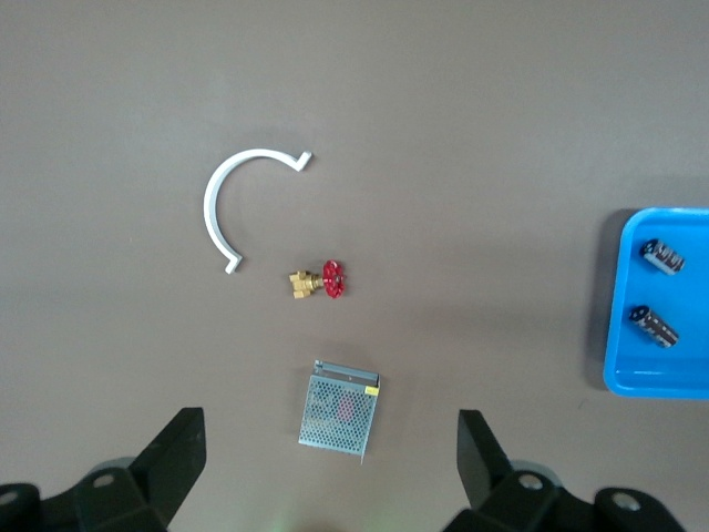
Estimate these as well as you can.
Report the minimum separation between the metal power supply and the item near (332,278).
10.1cm
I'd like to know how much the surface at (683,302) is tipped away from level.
0°
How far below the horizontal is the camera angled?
80°
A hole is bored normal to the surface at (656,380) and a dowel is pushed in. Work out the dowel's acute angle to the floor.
36°
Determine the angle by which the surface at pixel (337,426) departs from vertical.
88°
